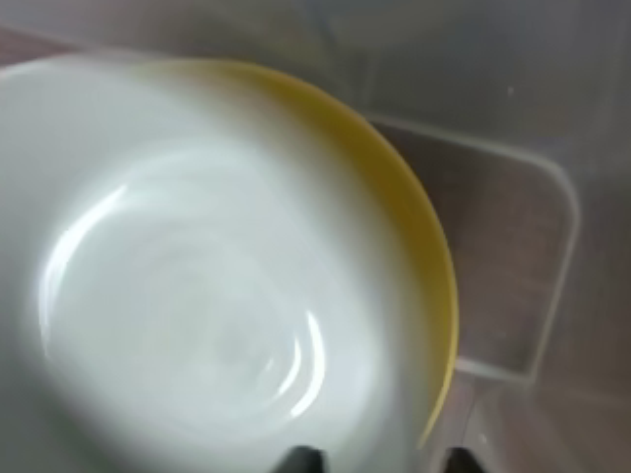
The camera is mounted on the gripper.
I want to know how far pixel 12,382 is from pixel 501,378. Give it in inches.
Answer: approx 5.5 inches
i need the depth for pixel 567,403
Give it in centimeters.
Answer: It's about 19.7 centimeters away.
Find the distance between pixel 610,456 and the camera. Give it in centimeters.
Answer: It's about 19.6 centimeters away.
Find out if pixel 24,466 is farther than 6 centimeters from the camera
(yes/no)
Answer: yes
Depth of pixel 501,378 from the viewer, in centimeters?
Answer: 19.9 centimeters.
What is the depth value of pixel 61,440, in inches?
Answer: 5.2 inches or so.
